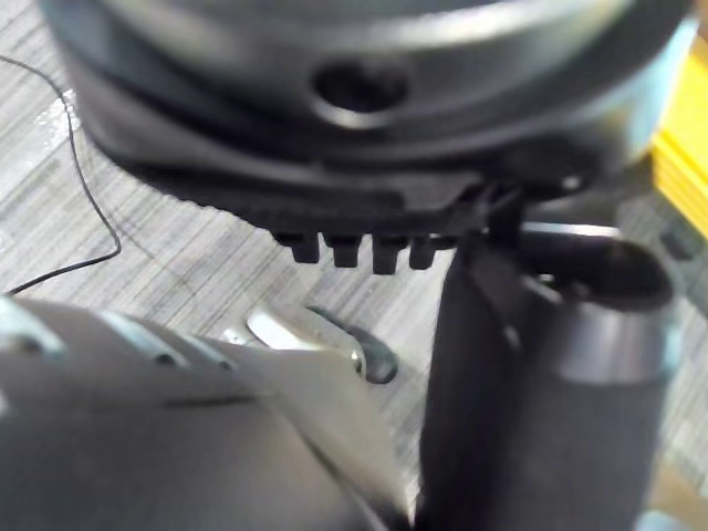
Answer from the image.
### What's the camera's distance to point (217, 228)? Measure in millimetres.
It's about 579 millimetres away.

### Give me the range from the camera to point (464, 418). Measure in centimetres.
That's 6.2 centimetres.

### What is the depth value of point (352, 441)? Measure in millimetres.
It's 97 millimetres away.

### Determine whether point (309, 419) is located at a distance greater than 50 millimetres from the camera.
Yes

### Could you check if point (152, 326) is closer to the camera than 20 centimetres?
Yes

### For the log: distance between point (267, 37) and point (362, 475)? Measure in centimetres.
Roughly 8.9 centimetres in a straight line.

